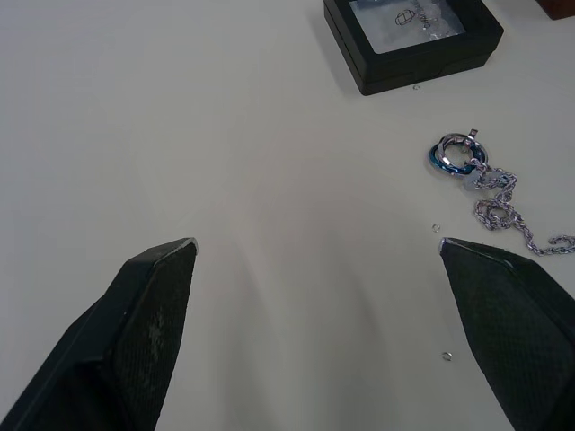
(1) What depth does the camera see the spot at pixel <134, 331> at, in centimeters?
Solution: Around 6.1 cm.
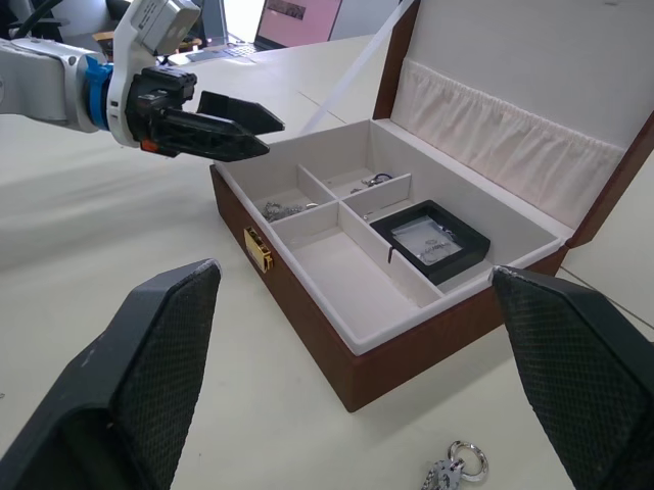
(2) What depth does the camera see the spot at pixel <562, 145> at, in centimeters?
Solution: Around 26.6 cm.
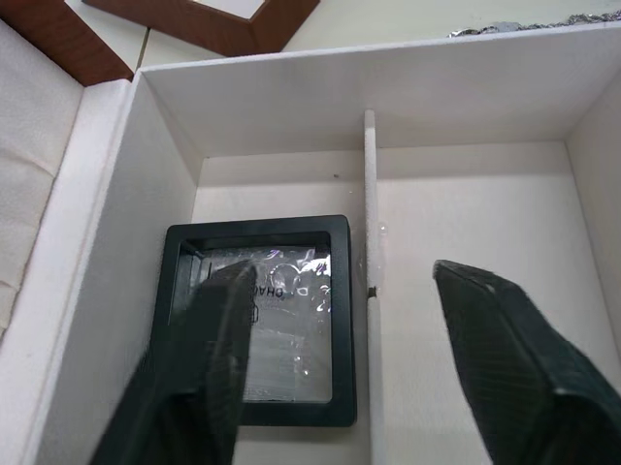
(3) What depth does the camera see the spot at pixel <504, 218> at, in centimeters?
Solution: Around 14.4 cm.
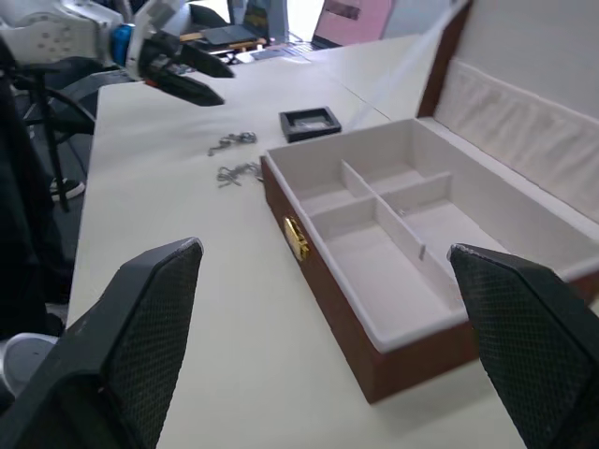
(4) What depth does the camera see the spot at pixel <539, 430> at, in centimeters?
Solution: Around 6.8 cm.
